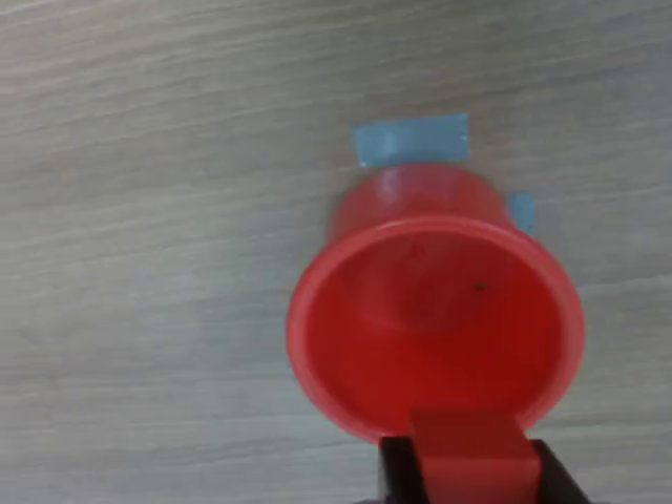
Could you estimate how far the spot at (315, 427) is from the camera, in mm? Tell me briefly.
Looks like 327mm.

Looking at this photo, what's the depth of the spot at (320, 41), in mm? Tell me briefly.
Estimated at 239mm.

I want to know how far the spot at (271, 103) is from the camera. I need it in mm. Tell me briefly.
Its depth is about 251mm.

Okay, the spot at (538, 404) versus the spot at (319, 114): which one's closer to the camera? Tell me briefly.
That's the spot at (538, 404).

